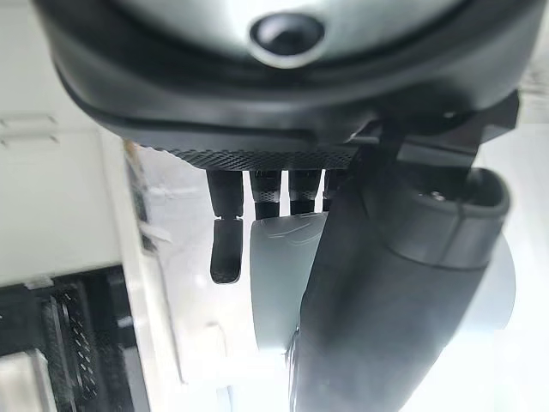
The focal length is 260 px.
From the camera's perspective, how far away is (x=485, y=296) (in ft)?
0.35

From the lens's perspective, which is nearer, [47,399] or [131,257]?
[47,399]

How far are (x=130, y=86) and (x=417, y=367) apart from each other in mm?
93

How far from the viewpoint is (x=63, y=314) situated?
0.64 metres

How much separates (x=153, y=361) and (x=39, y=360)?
0.28 metres

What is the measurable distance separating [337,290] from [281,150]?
4.0 cm

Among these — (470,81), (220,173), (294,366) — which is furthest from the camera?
(220,173)

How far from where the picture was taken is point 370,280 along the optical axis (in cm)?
6.2

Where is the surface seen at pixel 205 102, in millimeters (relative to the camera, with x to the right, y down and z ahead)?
(-15, -21, 49)

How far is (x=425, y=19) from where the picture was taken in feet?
0.13

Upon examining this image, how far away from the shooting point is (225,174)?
0.14m

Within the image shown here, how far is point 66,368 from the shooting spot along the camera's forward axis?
2.052 feet

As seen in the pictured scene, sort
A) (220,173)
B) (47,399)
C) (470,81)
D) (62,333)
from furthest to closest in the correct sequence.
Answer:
(62,333) → (47,399) → (220,173) → (470,81)

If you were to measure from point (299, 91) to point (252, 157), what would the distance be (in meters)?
0.04

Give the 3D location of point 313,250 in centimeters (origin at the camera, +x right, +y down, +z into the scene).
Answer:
(1.2, 1.5, 11.1)

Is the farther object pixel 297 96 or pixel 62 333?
pixel 62 333

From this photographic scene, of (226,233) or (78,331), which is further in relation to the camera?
(78,331)

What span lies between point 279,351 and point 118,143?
30.53 inches

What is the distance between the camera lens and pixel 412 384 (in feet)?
0.24

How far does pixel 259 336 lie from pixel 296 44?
101 millimetres

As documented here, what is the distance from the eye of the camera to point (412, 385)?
7.3 centimetres

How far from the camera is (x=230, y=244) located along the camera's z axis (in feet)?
0.48

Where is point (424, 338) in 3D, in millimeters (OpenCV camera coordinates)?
(35, 31, 65)
